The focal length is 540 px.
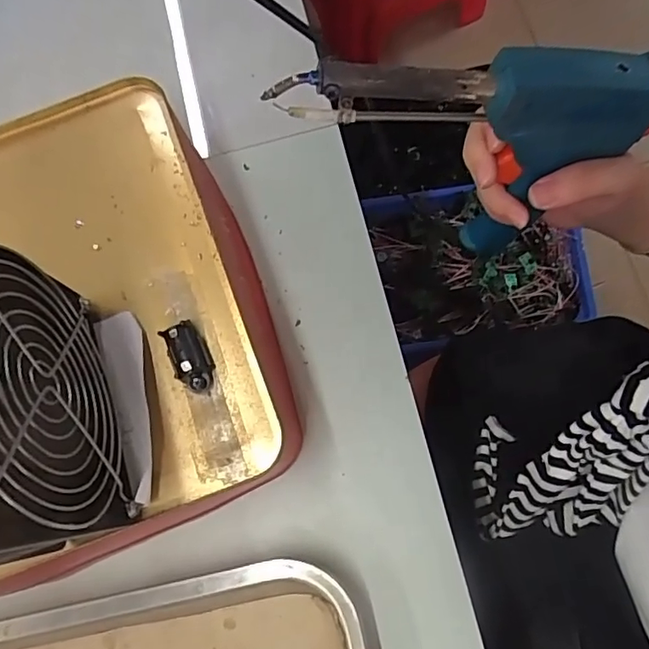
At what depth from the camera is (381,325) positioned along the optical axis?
0.337m

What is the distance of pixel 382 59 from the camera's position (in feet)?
4.111

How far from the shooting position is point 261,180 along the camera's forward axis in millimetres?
366

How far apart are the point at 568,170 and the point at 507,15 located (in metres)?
1.315

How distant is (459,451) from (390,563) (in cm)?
17.0

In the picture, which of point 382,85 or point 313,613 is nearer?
point 382,85

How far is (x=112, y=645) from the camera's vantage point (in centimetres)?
29.7

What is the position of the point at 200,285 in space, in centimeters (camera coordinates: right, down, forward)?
(-6.5, -2.0, 28.4)

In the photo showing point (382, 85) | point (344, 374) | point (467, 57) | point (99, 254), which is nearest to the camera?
point (382, 85)

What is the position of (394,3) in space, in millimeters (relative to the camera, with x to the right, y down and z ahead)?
(149, -673, 1144)

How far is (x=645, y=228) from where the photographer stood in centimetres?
35.9

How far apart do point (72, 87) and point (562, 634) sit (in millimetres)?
623

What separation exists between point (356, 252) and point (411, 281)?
484 mm

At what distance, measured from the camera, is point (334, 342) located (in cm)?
33.5

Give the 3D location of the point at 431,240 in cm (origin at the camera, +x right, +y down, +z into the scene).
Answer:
(16.5, -12.8, 82.2)

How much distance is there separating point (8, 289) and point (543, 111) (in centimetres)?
25.7

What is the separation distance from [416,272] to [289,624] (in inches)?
23.96

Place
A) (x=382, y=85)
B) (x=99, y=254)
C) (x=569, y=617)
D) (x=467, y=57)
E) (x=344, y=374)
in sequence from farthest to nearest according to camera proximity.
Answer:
(x=467, y=57) → (x=569, y=617) → (x=344, y=374) → (x=99, y=254) → (x=382, y=85)

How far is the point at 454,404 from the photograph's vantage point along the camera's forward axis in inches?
18.58

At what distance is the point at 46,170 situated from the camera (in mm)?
308

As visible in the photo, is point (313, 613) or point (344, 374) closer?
point (313, 613)

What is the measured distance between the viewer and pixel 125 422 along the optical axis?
266mm

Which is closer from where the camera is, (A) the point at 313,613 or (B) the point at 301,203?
(A) the point at 313,613
